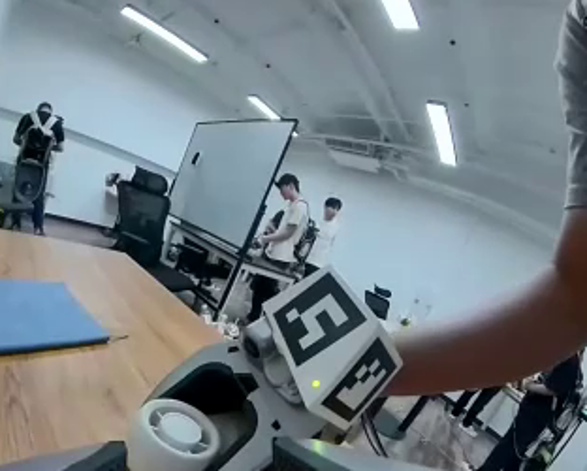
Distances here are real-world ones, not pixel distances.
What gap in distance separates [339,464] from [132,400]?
24.3cm

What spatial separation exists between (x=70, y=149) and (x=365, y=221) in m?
4.918

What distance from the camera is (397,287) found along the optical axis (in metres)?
4.597

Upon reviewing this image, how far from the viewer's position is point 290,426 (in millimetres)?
162

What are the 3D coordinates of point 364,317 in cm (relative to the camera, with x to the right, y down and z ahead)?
(4.3, 4.7, 17.0)

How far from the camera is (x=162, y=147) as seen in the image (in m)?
4.625

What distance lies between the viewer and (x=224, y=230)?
1971 mm

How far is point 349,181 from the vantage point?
5.497 metres

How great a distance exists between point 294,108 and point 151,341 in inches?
217.77

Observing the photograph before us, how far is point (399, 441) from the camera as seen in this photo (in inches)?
78.56

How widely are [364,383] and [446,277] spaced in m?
4.814

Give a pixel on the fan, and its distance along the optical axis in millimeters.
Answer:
(177,436), 152 millimeters

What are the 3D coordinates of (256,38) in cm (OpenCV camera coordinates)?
(-33.3, -268.6, 367.4)

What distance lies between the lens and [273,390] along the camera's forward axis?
186 mm

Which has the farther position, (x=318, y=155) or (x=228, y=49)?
(x=318, y=155)

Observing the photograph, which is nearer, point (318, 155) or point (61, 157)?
point (61, 157)

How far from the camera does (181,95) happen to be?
4647 millimetres

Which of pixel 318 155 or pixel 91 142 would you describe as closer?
pixel 91 142
